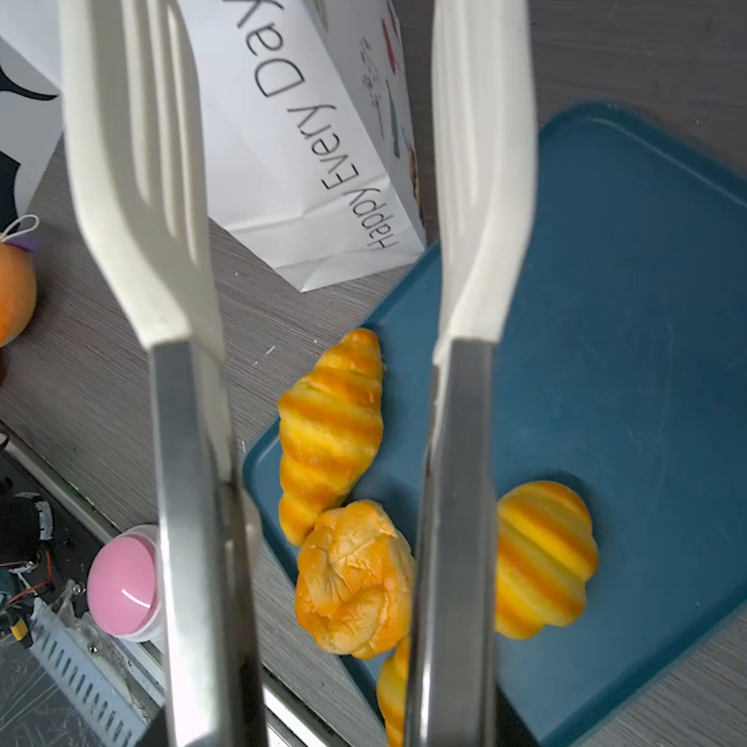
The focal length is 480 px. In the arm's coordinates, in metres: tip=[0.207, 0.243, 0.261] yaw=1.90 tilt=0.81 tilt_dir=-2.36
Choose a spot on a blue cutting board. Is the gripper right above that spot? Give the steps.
Blue cutting board: pixel (731, 374)
Spot straight below the gripper: (331, 658)
Gap right in the image ≈ 0.142 m
Gap up in the image ≈ 0.097 m
Image right, in the arm's axes = (cos(yaw), sin(yaw)) = (cos(1.90), sin(1.90)) = (-0.323, 0.946)
Image up, in the arm's axes = (-sin(yaw), cos(yaw)) = (-0.946, -0.323)
Move = gap right · image right + gap up · image up = 0.142 · (-0.323, 0.946) + 0.097 · (-0.946, -0.323) = (-0.138, 0.103) m
New position = tip + move = (0.207, 0.243) + (-0.138, 0.103) = (0.069, 0.346) m
Length of the move = √((-0.138)² + 0.103²) = 0.172 m
Lined up (within 0.02 m)? 0.172 ≥ 0.02, so no
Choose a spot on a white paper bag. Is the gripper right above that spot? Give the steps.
White paper bag: pixel (294, 30)
Spot straight below the gripper: (331, 658)
Gap right in the image ≈ -0.030 m
Gap up in the image ≈ 0.192 m
Image right, in the arm's axes = (cos(yaw), sin(yaw)) = (cos(1.90), sin(1.90)) = (-0.323, 0.946)
Image up, in the arm's axes = (-sin(yaw), cos(yaw)) = (-0.946, -0.323)
Move = gap right · image right + gap up · image up = -0.030 · (-0.323, 0.946) + 0.192 · (-0.946, -0.323) = (-0.172, -0.090) m
New position = tip + move = (0.207, 0.243) + (-0.172, -0.090) = (0.035, 0.153) m
Length of the move = √((-0.172)² + (-0.090)²) = 0.194 m
Lined up (within 0.02 m)? 0.194 ≥ 0.02, so no
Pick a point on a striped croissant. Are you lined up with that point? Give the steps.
Striped croissant: pixel (332, 404)
Spot straight below the gripper: (331, 658)
Gap right in the image ≈ -0.088 m
Gap up in the image ≈ 0.092 m
Image right, in the arm's axes = (cos(yaw), sin(yaw)) = (cos(1.90), sin(1.90)) = (-0.323, 0.946)
Image up, in the arm's axes = (-sin(yaw), cos(yaw)) = (-0.946, -0.323)
Move = gap right · image right + gap up · image up = -0.088 · (-0.323, 0.946) + 0.092 · (-0.946, -0.323) = (-0.059, -0.113) m
New position = tip + move = (0.207, 0.243) + (-0.059, -0.113) = (0.148, 0.130) m
Length of the move = √((-0.059)² + (-0.113)²) = 0.127 m
Lined up (within 0.02 m)? 0.127 ≥ 0.02, so no
